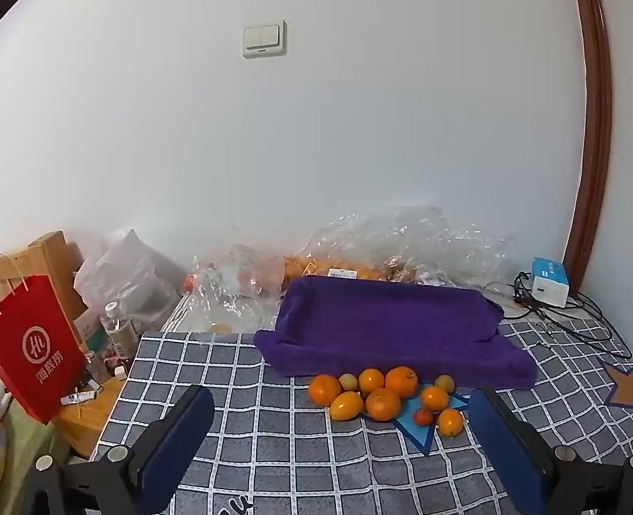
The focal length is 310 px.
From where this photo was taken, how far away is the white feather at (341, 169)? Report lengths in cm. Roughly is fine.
I can't spot any white feather.
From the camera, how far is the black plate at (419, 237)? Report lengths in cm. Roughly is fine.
I can't spot any black plate.
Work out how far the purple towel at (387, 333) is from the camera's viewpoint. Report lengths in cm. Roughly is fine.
47 cm
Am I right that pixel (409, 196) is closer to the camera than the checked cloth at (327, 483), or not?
No
